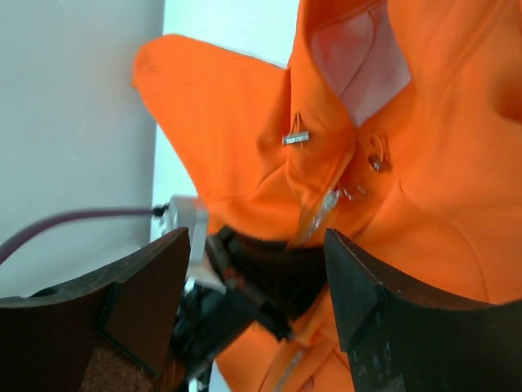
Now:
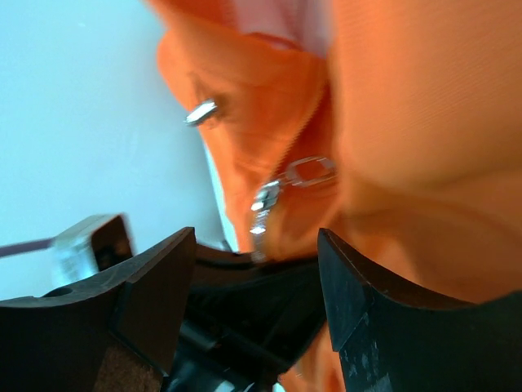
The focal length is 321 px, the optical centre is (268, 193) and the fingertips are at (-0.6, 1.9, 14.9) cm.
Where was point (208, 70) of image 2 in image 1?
[313, 115]
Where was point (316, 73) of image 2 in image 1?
[353, 136]
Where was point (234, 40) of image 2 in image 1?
[332, 101]
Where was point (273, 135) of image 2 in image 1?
[321, 164]
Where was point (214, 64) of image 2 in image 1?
[319, 112]
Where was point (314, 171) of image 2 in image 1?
[354, 192]
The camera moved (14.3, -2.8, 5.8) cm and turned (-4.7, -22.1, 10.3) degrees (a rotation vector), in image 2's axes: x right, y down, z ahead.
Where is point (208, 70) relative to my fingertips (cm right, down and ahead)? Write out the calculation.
Same point in image 1: (313, 115)
Lens distortion: small
With the camera's turn undone = (313, 115) rotated by (4.7, 22.1, -10.3) degrees = (435, 53)
Shift in x = 435 - 208 = 227 px
Pixels from centre = 435 - 268 = 167 px
Depth = (focal length * move right - pixels from centre * move ahead) / shift = (321 * 14.3 - 167 * 5.8) / 227 = (4590.3 - 968.6) / 227 = 3621.7 / 227 = 16.0 cm
Right of the camera = (x - centre x) * depth / focal length = (208 - 268) * 16.0 / 321 = -3.0 cm
Down from the camera = (y - centre y) * depth / focal length = (70 - 193) * 16.0 / 321 = -6.1 cm
From the fingertips = (right, down, depth) - fingertips = (-3.0, -6.1, 16.0) - (-0.6, 1.9, 14.9) = (-2.4, -8.0, 1.1) cm
Is that point where the fingertips would close? no
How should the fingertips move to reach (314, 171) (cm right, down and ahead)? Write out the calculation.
Same point in image 1: (354, 192)
Lens distortion: small
With the camera's turn undone = (354, 192) rotated by (4.7, 22.1, -10.3) degrees = (506, 131)
Shift in x = 506 - 314 = 192 px
Pixels from centre = 506 - 268 = 238 px
Depth = (focal length * move right - pixels from centre * move ahead) / shift = (321 * 14.3 - 238 * 5.8) / 192 = (4590.3 - 1380.4) / 192 = 3209.9 / 192 = 16.7 cm
Right of the camera = (x - centre x) * depth / focal length = (314 - 268) * 16.7 / 321 = 2.4 cm
Down from the camera = (y - centre y) * depth / focal length = (171 - 193) * 16.7 / 321 = -1.1 cm
From the fingertips = (right, down, depth) - fingertips = (2.4, -1.1, 16.7) - (-0.6, 1.9, 14.9) = (3.0, -3.0, 1.8) cm
Is that point where the fingertips would close? no
